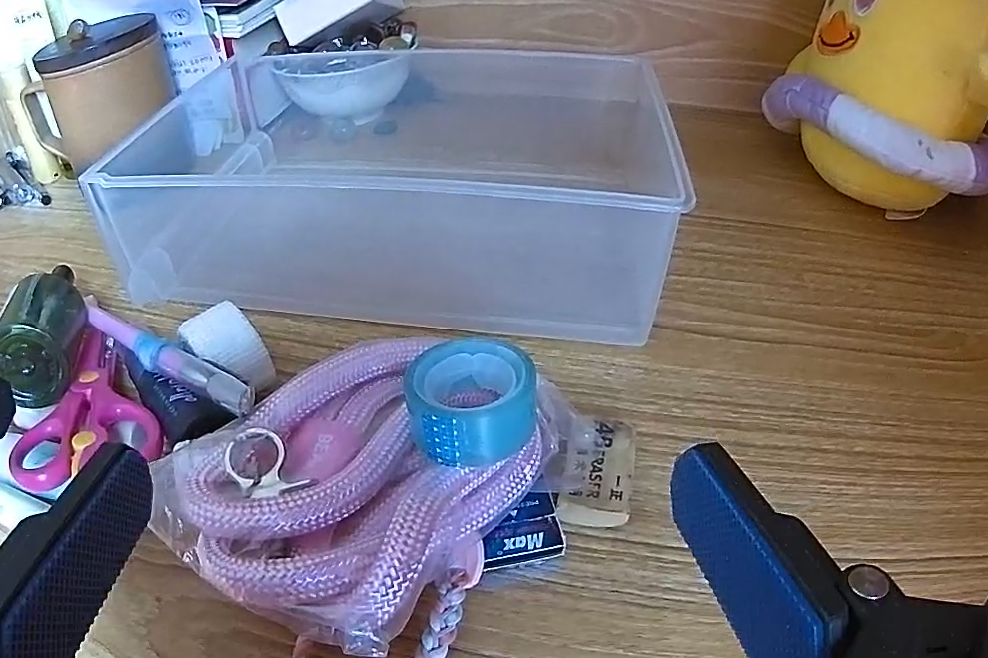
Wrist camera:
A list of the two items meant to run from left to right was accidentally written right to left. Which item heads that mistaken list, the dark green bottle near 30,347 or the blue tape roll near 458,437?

the blue tape roll

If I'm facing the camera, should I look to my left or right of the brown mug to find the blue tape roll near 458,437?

left

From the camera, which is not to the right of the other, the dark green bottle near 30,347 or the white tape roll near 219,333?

the dark green bottle

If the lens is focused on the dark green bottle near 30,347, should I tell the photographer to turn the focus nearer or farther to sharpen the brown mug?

farther

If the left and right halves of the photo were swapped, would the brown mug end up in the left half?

no

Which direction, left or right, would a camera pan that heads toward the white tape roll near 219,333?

left

